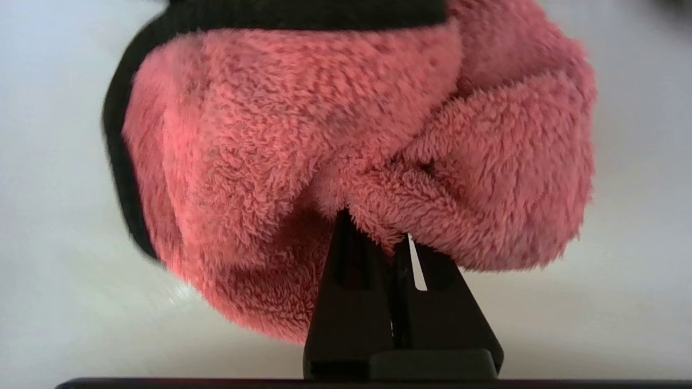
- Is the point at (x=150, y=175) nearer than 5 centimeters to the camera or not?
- no
